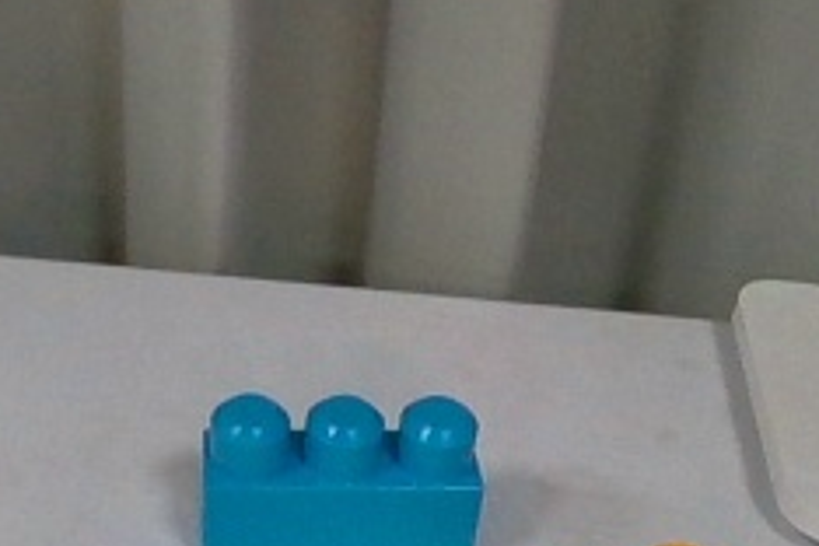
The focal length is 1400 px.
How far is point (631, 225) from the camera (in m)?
0.74
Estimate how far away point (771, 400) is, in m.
0.59
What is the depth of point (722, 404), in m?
0.61
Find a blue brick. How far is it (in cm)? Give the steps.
Position in the image: (348, 491)
Opposite edges: (204, 481), (481, 481)
Size in the image = 481 - 204 = 277 px
Physical size: about 9.5 cm
Depth = focal length * physical size / size in the image = 1400 * 9.5 / 277 = 48.0 cm
